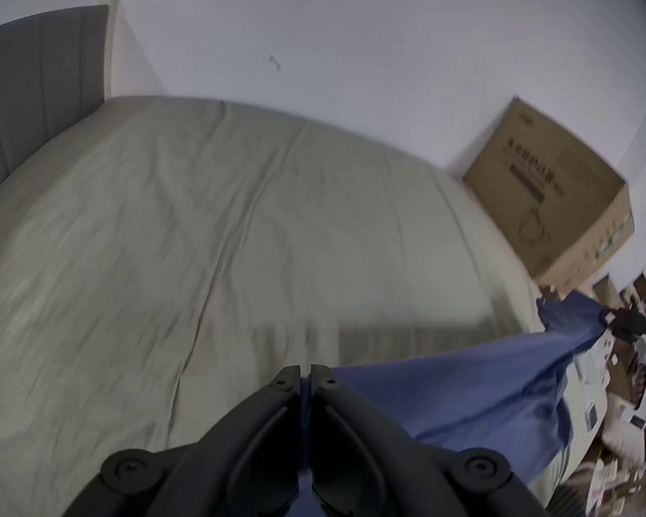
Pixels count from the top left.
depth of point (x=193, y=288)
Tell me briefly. Looks like 24.7 centimeters.
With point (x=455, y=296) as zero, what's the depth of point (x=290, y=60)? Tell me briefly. It's 21.6 centimeters deeper.
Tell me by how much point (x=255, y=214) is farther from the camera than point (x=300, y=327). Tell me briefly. 9.4 centimeters, approximately.
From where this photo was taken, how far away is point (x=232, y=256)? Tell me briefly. Looks like 29.4 centimeters.
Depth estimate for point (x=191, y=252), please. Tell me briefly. Depth: 27.6 centimeters.
